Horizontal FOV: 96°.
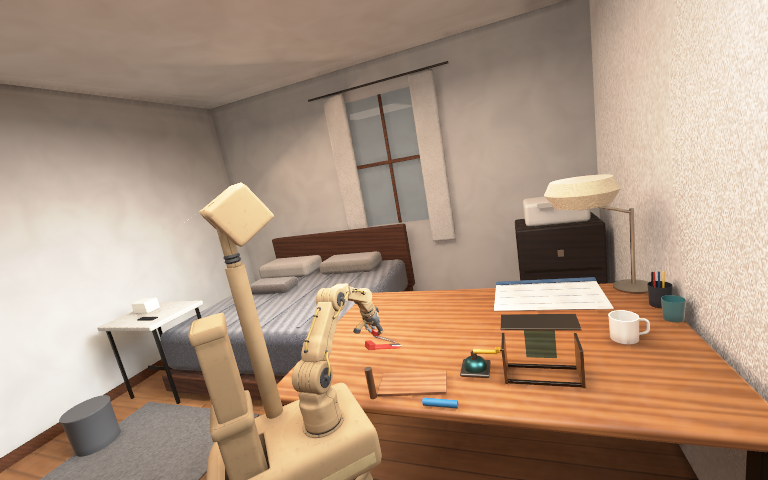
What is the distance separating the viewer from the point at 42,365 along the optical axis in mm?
2672

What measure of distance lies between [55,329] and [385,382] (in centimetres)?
300.1

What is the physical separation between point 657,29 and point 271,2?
207.0 centimetres

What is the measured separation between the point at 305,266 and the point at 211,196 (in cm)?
165.5

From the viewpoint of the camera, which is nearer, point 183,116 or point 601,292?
point 601,292

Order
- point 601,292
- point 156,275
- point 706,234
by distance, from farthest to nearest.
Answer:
point 156,275, point 601,292, point 706,234

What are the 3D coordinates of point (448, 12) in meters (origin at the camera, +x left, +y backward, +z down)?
(-0.518, -2.768, -1.827)

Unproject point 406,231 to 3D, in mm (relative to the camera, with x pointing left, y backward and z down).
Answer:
(-252, -3857, -95)

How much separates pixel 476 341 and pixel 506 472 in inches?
30.07

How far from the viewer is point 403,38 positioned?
3.162 meters

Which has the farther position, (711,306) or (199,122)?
(199,122)

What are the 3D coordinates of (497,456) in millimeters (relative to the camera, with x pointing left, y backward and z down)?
(-605, -1836, 1153)

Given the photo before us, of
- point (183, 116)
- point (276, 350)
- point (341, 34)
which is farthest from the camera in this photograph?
point (183, 116)

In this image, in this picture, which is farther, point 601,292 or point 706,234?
point 601,292

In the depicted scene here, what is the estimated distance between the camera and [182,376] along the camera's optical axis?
283.9cm

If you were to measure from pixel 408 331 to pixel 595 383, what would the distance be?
0.838 metres

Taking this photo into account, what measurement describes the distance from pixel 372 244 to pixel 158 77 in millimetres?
2549

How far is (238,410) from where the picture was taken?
840 millimetres

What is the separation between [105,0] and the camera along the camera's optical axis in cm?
183.0

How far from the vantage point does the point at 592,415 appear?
3.403ft

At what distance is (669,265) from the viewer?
159.2 cm

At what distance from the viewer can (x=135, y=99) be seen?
3521 millimetres

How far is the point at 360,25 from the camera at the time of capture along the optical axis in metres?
2.715
